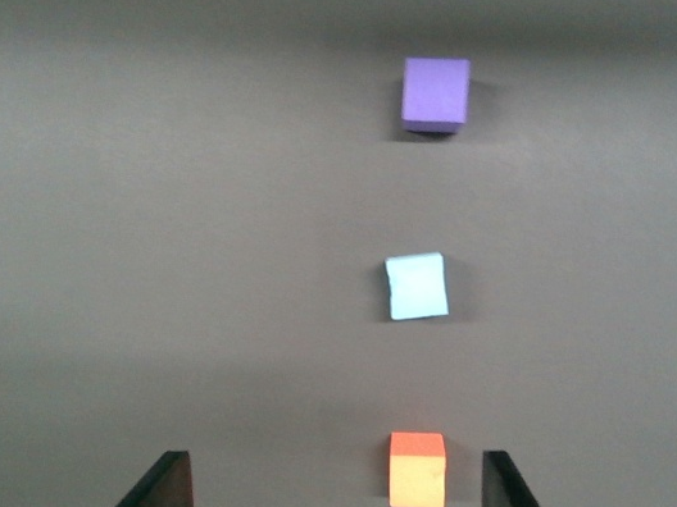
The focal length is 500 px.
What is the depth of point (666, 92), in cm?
52.6
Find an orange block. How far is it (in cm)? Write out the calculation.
Position in the image: (417, 469)
Edge pixels: (387, 471), (446, 471)
Span in pixels = 446 - 387 = 59 px
Physical span ≈ 6.5 cm
Depth = focal length × physical span / span in pixels = 500 × 6.5 / 59 = 55.1 cm
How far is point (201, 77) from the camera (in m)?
0.56
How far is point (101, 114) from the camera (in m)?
0.58
